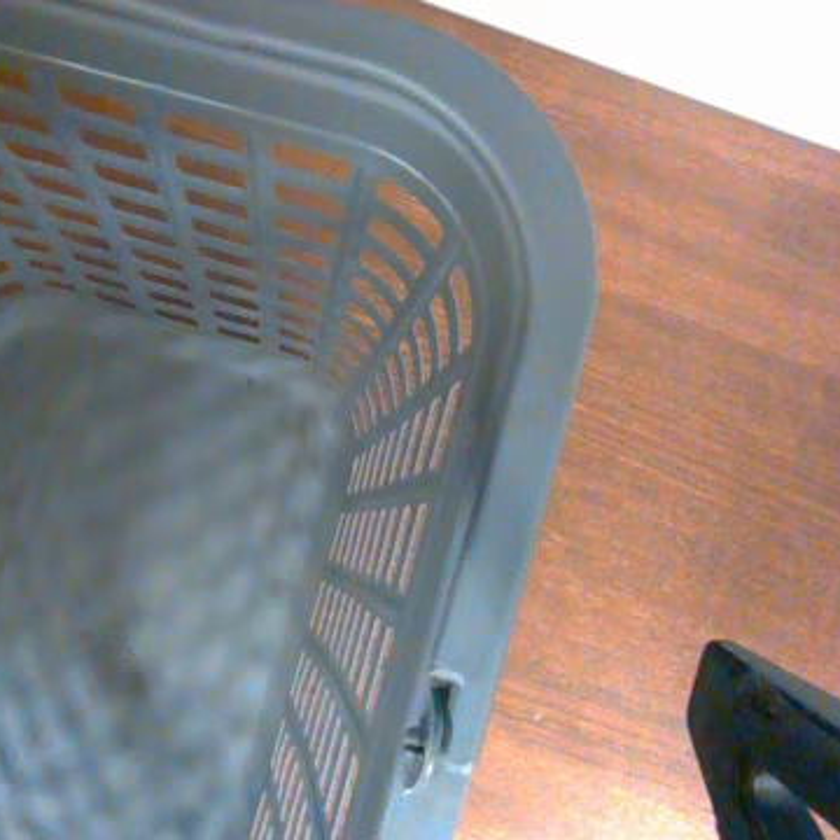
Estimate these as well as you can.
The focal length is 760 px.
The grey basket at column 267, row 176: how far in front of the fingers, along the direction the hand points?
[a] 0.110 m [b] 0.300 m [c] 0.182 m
c
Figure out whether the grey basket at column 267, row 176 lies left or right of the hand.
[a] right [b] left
b
